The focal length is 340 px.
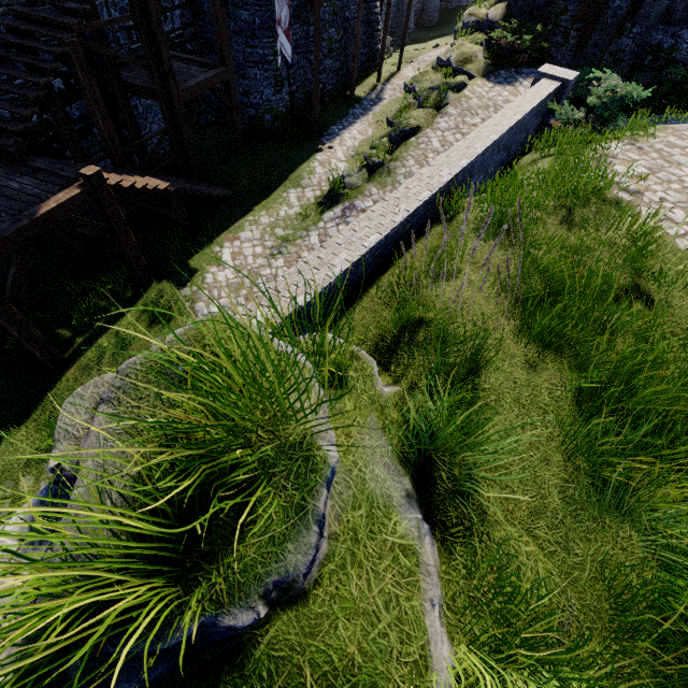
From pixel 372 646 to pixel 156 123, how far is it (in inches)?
722

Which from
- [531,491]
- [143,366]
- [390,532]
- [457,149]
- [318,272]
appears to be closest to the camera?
[390,532]

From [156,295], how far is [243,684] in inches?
381

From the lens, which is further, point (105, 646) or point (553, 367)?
point (553, 367)

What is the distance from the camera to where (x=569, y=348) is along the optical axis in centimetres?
365

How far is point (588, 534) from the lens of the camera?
2527 mm

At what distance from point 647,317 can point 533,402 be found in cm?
197

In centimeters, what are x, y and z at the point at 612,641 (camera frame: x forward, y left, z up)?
(210, -164, -182)

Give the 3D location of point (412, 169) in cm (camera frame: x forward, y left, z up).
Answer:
(1237, -245, 628)

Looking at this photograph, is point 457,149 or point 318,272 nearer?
point 318,272

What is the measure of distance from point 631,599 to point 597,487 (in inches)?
28.8

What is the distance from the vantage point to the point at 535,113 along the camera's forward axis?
29.0 ft

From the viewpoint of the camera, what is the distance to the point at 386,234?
4.68m

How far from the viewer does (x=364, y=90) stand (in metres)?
20.0

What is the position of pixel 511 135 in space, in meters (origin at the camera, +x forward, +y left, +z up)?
(7.83, -3.81, 4.74)

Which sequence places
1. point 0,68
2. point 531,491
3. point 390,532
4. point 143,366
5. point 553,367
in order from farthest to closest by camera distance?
1. point 0,68
2. point 553,367
3. point 531,491
4. point 143,366
5. point 390,532

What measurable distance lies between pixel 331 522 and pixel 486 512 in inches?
50.0

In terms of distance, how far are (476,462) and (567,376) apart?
4.68 feet

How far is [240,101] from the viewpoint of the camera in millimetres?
15000

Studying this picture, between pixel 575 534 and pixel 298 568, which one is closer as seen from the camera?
pixel 298 568

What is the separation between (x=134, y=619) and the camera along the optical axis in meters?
1.49

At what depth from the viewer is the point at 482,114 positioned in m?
13.8

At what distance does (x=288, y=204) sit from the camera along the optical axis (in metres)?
12.6
